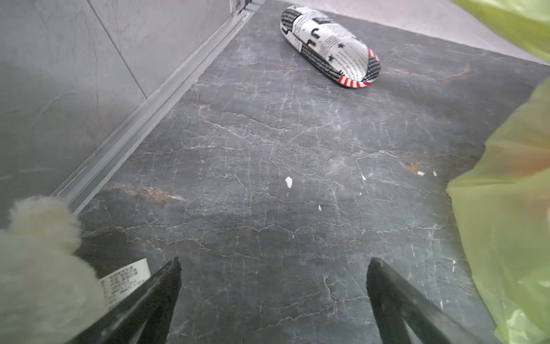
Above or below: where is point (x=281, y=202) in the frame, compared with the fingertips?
Above
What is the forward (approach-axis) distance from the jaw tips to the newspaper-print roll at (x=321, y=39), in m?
0.204 meters
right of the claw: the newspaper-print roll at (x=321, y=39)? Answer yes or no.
Yes
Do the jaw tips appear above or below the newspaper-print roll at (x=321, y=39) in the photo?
Below
